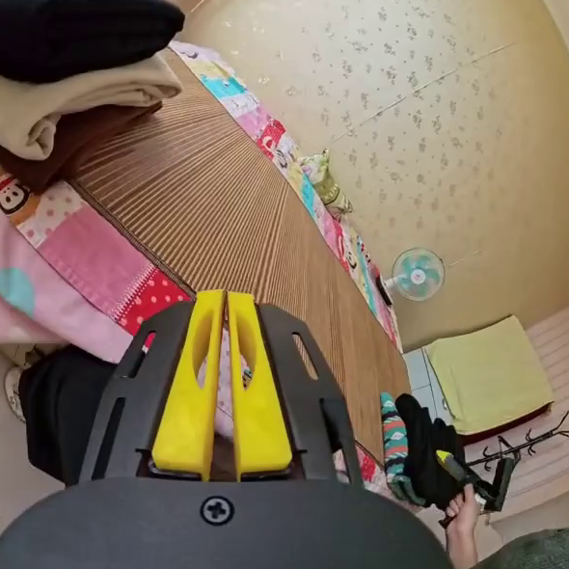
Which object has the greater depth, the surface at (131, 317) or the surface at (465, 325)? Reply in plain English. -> When the surface at (131, 317) and the surface at (465, 325) are compared by camera distance, the farther is the surface at (465, 325).
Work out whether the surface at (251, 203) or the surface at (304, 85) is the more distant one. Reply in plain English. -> Out of the surface at (251, 203) and the surface at (304, 85), the one further from the camera is the surface at (304, 85).
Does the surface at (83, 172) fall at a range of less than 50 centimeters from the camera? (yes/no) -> yes
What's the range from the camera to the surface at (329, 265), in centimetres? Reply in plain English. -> Along the camera's viewing axis, the surface at (329, 265) is 118.3 centimeters out.
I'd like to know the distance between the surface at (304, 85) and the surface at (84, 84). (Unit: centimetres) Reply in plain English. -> As the crow flies, the surface at (304, 85) to the surface at (84, 84) is 180.8 centimeters.
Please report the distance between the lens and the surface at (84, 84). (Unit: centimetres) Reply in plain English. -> The surface at (84, 84) is at a depth of 21.3 centimeters.
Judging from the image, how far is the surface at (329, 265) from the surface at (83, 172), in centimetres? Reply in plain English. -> Between the surface at (329, 265) and the surface at (83, 172), the distance is 100.6 centimeters.
